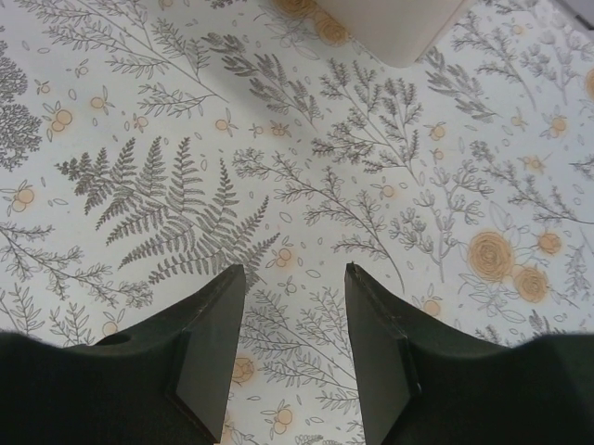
the point at (523, 302) depth (from camera): 28.3 centimetres
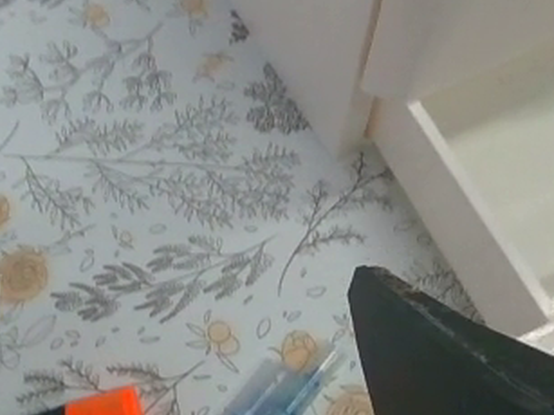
the point at (51, 365) depth (from camera): 32.9 centimetres
